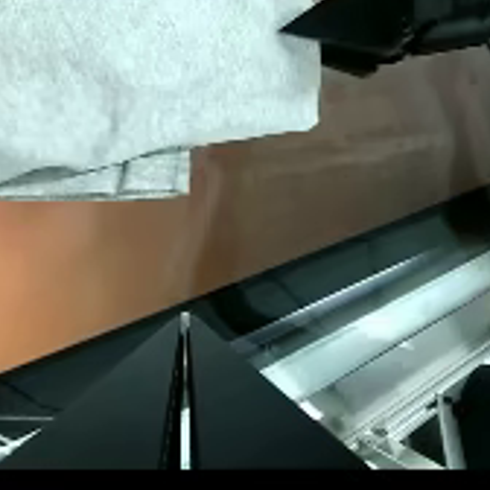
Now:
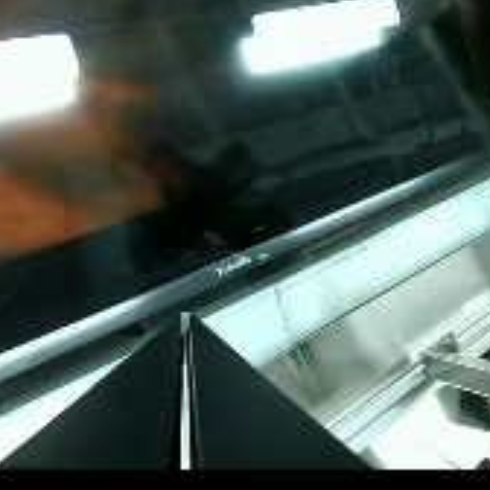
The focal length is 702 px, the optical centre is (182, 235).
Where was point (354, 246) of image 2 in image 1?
[313, 345]
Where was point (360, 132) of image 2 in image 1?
[329, 243]
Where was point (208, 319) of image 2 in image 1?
hidden
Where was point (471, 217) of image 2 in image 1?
[413, 315]
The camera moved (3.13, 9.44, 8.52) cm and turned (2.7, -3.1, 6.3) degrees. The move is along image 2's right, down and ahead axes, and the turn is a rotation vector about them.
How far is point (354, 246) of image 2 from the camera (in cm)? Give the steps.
In image 1: (313, 345)
Lens distortion: small
With the camera's turn undone = (313, 345) rotated by (-2.7, 3.1, -6.3) degrees = (367, 363)
Disparity in y = 363 - 246 = 117 px
Pixels from centre = 363 - 235 = 128 px
Depth = (focal length · move down - pixels from centre · move ahead) / disparity = (702 · 9.44 - 128 · 8.52) / 117 = (6626.88 - 1090.56) / 117 = 5536.32 / 117 = 47.3 cm
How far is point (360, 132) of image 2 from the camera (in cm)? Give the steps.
In image 1: (329, 243)
Lens distortion: small
With the camera's turn undone = (329, 243) rotated by (-2.7, 3.1, -6.3) degrees = (371, 258)
Disparity in y = 258 - 132 = 126 px
Pixels from centre = 258 - 235 = 23 px
Depth = (focal length · move down - pixels from centre · move ahead) / disparity = (702 · 9.44 - 23 · 8.52) / 126 = (6626.88 - 195.96) / 126 = 6430.92 / 126 = 51.0 cm
